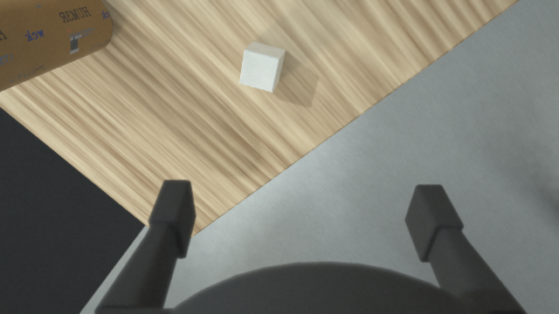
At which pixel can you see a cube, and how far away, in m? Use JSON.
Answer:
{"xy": [261, 66], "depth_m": 0.280}

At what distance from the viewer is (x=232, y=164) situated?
1.199 feet

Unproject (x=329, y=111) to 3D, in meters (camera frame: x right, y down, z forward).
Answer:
(0.044, -0.040, 0.318)

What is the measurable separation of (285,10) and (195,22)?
2.99 inches

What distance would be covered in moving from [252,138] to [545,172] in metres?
1.146

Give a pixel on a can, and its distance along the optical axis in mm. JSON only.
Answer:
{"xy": [48, 36], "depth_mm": 245}

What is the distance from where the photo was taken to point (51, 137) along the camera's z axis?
0.391 metres

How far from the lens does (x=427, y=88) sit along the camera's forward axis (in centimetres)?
105.9

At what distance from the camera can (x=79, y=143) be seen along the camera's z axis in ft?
1.272

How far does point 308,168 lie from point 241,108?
0.951 metres

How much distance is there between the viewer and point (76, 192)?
0.782 m

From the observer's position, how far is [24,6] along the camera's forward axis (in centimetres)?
23.6

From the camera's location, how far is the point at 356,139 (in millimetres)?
1180

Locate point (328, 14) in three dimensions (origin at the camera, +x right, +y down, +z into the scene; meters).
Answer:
(0.038, -0.109, 0.279)

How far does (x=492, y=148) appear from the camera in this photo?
1.114 meters

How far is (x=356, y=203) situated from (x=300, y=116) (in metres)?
1.034

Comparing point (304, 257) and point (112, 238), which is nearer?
point (112, 238)

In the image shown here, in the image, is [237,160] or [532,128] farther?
[532,128]

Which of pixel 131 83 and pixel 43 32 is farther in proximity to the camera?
pixel 131 83
